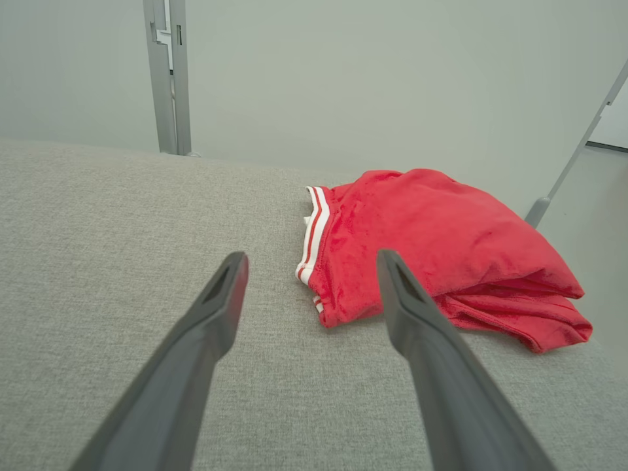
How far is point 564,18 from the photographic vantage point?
2.164 ft

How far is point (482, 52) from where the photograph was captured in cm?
68.6

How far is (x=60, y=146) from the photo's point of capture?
0.416 m

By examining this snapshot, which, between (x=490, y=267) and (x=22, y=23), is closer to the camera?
(x=490, y=267)

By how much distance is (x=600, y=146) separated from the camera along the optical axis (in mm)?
2762

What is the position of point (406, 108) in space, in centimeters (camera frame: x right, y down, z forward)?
(21.0, -28.6, 74.0)

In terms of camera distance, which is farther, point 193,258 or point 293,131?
point 293,131

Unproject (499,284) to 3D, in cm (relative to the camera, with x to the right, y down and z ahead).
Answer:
(15.2, 4.1, 27.0)

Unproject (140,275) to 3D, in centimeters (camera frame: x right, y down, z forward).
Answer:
(-12.9, 3.0, 23.6)

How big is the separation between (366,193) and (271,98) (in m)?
0.503

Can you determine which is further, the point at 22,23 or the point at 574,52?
the point at 574,52

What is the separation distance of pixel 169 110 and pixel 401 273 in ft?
2.474

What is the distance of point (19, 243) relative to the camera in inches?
9.42

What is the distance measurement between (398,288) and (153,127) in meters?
0.779

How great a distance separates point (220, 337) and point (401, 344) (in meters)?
0.048

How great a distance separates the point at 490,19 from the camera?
25.65 inches

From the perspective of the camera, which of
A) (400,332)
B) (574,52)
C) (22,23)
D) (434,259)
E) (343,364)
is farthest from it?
(574,52)

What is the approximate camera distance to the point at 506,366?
23.8 centimetres

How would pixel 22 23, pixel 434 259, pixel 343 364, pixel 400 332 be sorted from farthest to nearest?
pixel 22 23
pixel 434 259
pixel 343 364
pixel 400 332

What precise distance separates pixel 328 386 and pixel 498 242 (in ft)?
0.578

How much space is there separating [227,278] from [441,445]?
0.065 m

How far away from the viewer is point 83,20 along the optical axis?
59.1 cm

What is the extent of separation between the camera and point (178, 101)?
2.280 feet
